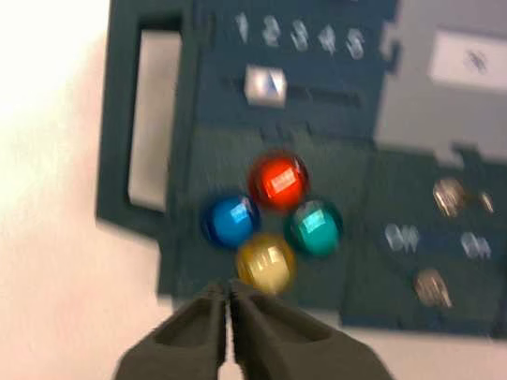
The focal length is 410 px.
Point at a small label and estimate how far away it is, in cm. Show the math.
Location: (474, 63)
Edges: (471, 87), (480, 36)
Apparent span = √((480 − 471)² + (87 − 36)²) = 52 px
Physical span ≈ 2.6 cm
Distance from the camera = focal length × physical span ÷ apparent span = 410 × 2.6 ÷ 52 = 20.5 cm
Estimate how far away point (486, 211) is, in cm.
23.4
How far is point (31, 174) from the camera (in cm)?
29.8
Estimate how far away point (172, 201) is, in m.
0.221
